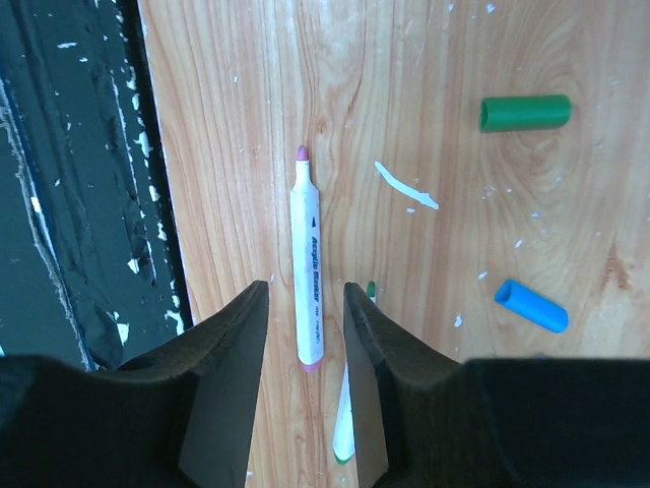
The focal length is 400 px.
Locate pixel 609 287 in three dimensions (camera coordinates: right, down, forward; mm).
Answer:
(130, 21, 176)

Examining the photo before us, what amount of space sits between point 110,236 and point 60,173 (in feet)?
0.123

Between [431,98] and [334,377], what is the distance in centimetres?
14.6

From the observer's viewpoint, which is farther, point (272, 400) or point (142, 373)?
point (272, 400)

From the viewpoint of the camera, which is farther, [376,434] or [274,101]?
[274,101]

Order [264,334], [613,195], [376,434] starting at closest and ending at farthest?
[376,434] < [264,334] < [613,195]

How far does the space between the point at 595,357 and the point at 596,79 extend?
13.2cm

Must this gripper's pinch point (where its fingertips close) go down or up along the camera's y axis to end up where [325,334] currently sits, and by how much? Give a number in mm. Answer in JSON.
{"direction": "down", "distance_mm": 29}

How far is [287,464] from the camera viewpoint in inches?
9.43

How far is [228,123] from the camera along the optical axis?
0.568ft

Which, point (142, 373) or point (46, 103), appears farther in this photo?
point (46, 103)

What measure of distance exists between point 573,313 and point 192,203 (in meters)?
0.186

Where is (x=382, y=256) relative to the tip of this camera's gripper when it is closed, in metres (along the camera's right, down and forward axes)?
(0.035, -0.012, 0.036)

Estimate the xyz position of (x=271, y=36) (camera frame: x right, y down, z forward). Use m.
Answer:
(-0.020, -0.083, 0.159)

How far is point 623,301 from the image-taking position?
17.7 centimetres

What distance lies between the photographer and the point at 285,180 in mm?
179

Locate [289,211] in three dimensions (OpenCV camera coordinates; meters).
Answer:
(-0.015, -0.014, 0.184)

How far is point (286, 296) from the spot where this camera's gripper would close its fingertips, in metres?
0.052

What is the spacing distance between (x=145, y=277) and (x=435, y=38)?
0.176 metres

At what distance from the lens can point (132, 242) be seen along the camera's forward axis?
20.1 centimetres

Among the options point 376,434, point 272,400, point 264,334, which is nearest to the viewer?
point 376,434

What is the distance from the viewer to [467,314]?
0.622ft

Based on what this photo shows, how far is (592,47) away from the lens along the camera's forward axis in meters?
0.146

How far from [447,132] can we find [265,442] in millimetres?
200

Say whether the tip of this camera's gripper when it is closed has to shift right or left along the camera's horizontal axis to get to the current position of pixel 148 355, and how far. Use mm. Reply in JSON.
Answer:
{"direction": "left", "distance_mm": 30}

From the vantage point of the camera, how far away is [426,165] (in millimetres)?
168

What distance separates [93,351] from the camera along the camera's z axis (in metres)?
0.226
